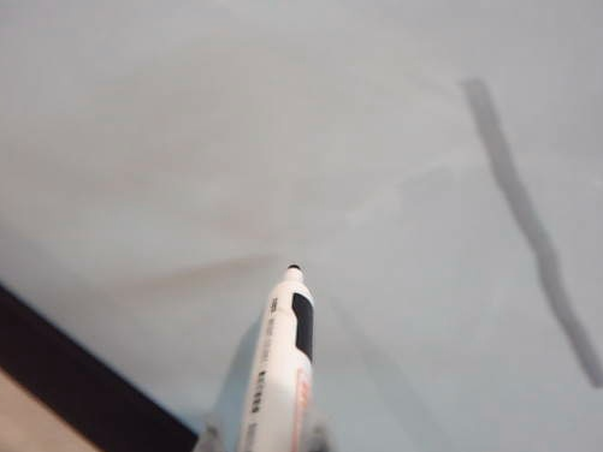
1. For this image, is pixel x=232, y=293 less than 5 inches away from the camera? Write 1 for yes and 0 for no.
0
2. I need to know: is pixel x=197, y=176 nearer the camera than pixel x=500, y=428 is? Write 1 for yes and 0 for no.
0
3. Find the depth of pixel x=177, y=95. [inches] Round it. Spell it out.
eight inches
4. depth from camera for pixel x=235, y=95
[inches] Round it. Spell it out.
eight inches
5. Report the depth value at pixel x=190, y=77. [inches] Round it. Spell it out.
eight inches
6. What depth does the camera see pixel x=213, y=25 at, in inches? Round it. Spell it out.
eight inches
